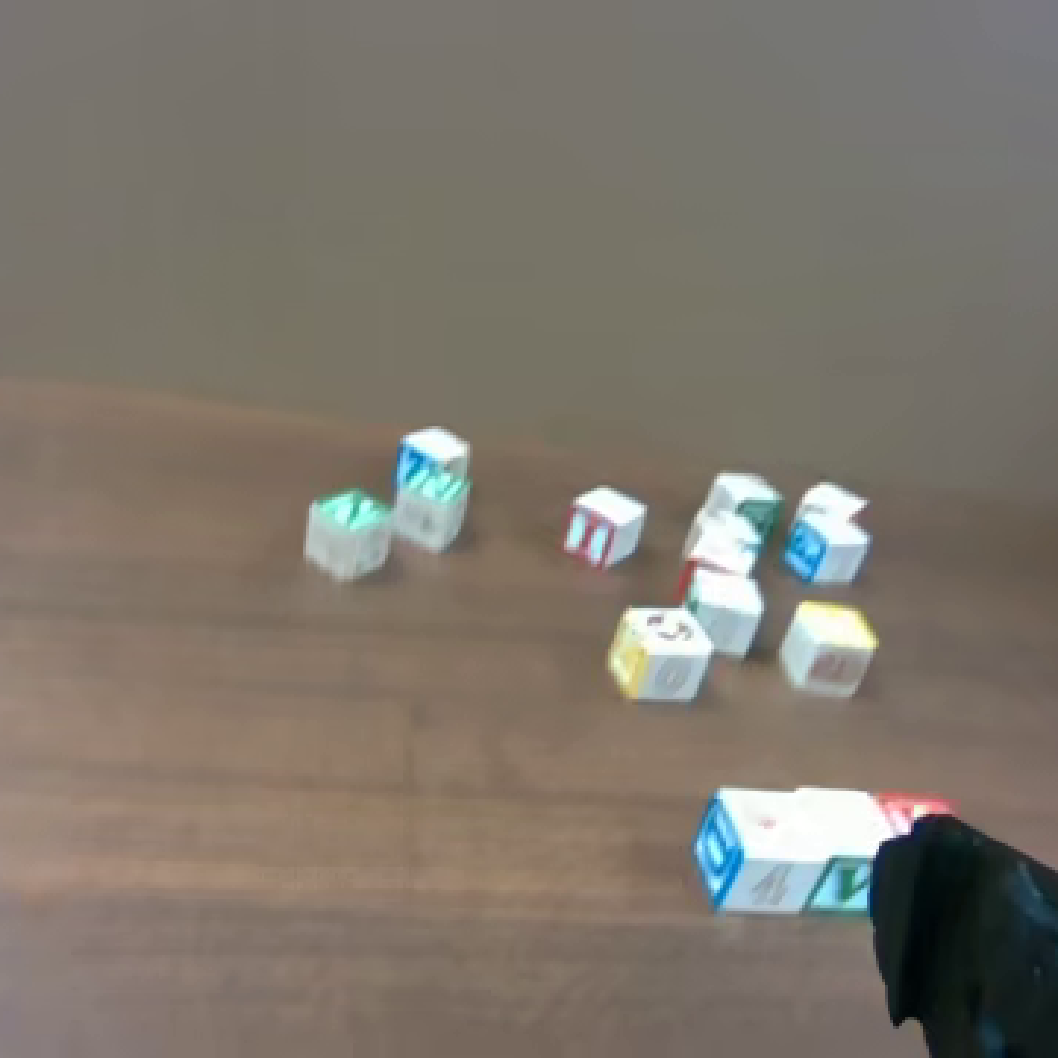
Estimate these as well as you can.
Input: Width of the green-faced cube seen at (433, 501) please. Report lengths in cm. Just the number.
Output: 3.6
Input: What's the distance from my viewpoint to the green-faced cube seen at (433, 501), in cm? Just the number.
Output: 48.9
